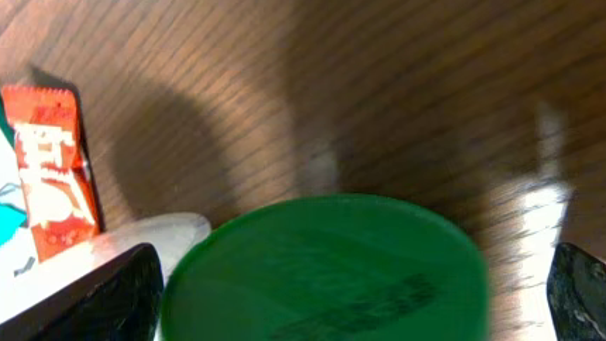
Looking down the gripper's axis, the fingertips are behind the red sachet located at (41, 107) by 9.7 cm.
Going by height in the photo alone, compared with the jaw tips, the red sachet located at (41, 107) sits higher.
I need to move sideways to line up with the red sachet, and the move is 12.6 cm to the left.
